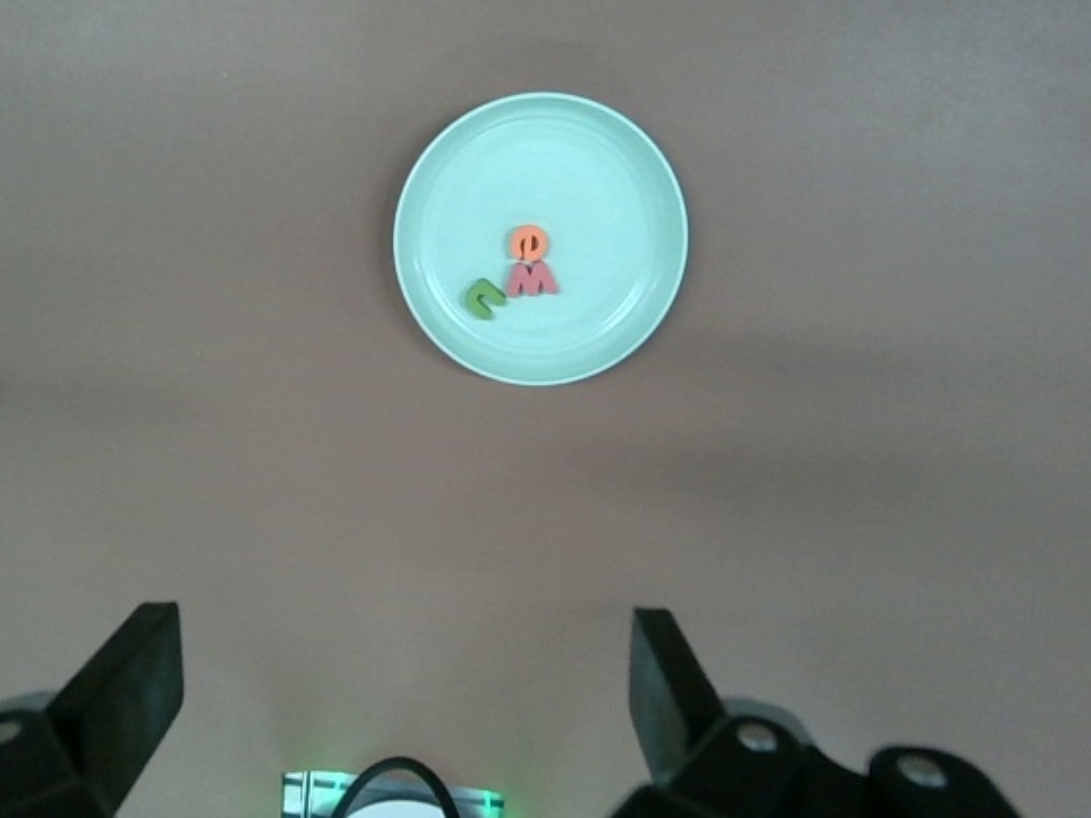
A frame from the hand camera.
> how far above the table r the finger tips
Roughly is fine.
The tips are 0.40 meters up.
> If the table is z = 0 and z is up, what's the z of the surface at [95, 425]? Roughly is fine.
It's 0.00 meters up.
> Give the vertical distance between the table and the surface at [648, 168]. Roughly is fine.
It's 0.02 meters up.
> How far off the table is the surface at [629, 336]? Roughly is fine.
It's 0.02 meters up.
